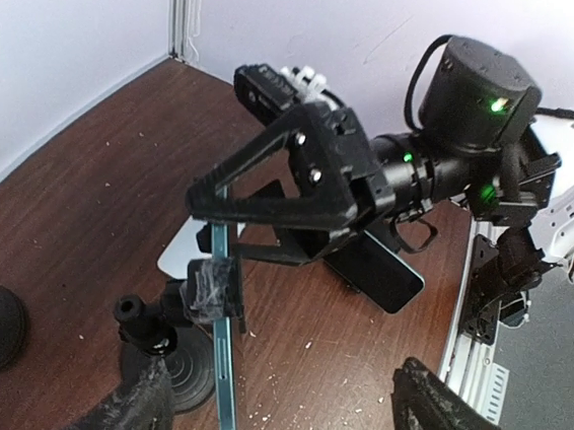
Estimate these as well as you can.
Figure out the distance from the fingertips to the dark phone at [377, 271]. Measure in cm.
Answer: 33.4
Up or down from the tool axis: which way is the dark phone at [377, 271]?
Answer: down
